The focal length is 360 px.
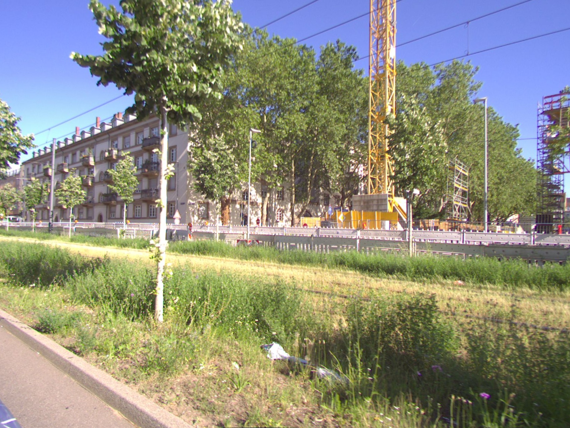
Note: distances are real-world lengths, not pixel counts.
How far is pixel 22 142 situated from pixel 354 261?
1151cm

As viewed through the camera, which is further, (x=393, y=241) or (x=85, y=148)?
(x=85, y=148)

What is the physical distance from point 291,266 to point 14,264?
325 inches

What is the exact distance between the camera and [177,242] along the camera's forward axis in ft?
61.3

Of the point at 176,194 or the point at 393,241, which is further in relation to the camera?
the point at 176,194

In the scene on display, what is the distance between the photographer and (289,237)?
54.4 feet

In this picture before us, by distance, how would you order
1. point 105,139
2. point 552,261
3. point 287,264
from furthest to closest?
1. point 105,139
2. point 287,264
3. point 552,261

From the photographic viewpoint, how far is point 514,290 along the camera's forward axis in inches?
353

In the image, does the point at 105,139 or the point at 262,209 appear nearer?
the point at 262,209

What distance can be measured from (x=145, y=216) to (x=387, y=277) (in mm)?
39181

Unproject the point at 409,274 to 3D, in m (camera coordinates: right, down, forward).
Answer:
(3.60, 1.71, 10.60)

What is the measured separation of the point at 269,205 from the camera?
49.9 metres

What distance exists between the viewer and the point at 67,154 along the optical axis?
202 feet

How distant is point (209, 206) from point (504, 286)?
3546cm

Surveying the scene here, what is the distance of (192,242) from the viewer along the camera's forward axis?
62.1 ft

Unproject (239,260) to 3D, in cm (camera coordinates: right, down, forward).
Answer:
(-190, 187, 1454)

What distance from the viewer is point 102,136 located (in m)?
52.3

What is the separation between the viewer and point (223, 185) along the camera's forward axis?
1857 centimetres

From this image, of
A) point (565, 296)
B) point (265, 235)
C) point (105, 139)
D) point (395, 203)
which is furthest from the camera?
point (105, 139)

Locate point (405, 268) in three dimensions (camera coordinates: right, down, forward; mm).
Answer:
(3554, 1577, 10822)

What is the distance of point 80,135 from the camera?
57705 millimetres

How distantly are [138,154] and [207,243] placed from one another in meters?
34.2

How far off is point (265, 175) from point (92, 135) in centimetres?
3587
